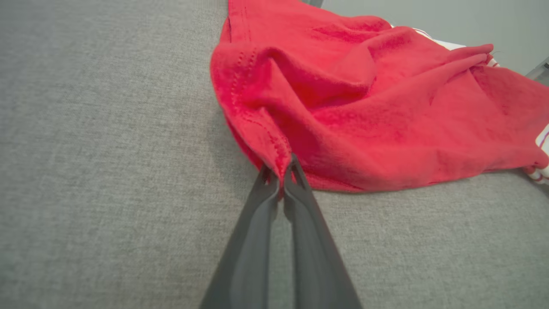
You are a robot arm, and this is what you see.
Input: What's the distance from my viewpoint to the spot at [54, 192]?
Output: 8.6 centimetres.
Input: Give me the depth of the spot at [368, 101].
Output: 14.8 centimetres.
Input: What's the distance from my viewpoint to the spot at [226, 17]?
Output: 20.3 centimetres.
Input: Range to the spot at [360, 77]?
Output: 15.7 centimetres.
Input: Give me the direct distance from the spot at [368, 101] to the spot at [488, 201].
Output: 11.6 centimetres.
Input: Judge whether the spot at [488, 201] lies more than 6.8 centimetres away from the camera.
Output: Yes.
